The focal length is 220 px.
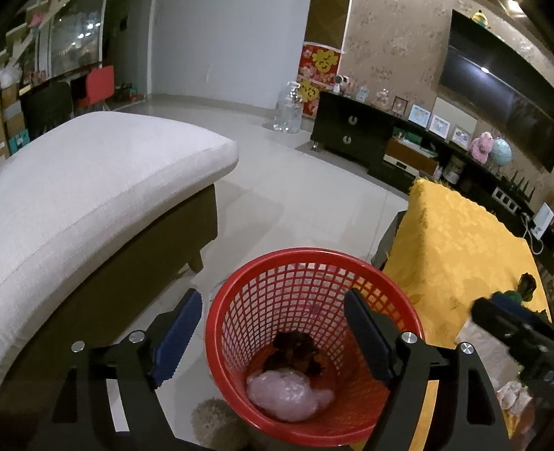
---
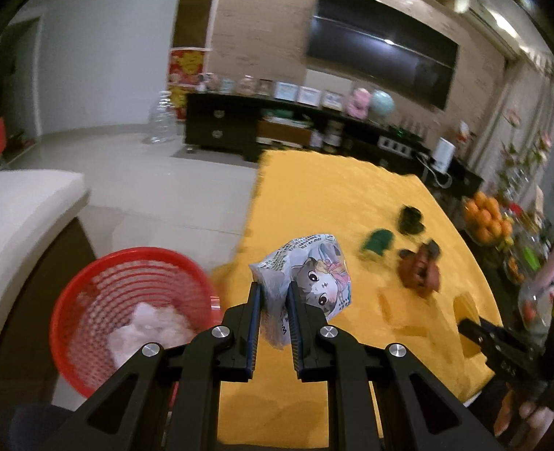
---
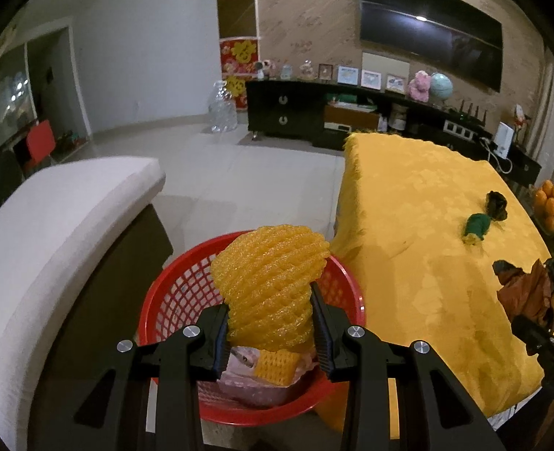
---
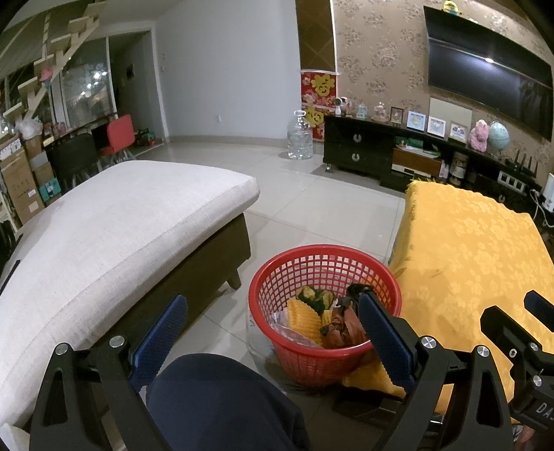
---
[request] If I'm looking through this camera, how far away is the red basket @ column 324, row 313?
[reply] 29.1 centimeters
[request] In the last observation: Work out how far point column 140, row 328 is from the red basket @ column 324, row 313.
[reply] 26.4 centimeters
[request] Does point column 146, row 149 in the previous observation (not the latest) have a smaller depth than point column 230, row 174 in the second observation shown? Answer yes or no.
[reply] no
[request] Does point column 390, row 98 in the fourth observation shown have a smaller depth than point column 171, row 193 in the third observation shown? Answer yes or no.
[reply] no
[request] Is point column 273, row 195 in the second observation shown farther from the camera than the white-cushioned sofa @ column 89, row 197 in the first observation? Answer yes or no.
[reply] yes
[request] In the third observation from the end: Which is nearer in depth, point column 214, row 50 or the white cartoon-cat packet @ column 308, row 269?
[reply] the white cartoon-cat packet @ column 308, row 269
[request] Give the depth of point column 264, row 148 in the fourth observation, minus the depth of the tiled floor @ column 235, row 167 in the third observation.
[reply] 104.2 centimeters
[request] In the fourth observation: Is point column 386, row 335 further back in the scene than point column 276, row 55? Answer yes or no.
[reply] no
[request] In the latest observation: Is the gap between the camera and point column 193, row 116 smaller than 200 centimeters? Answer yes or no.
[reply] no
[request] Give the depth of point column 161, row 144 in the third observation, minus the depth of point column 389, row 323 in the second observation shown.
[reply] 137.7 centimeters
